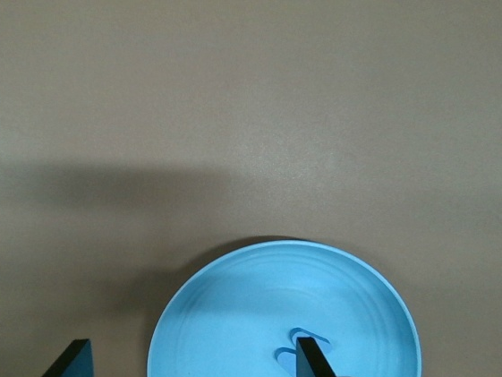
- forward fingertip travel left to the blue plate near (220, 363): 95 mm.
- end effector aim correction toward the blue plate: 14 mm right / 65 mm down.
